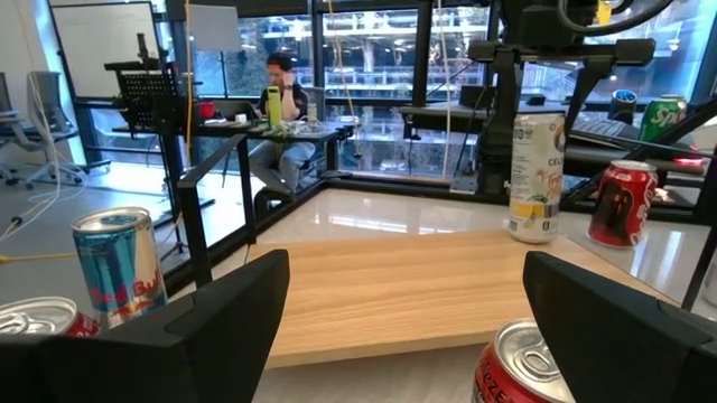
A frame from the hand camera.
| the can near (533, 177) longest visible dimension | 151 mm |
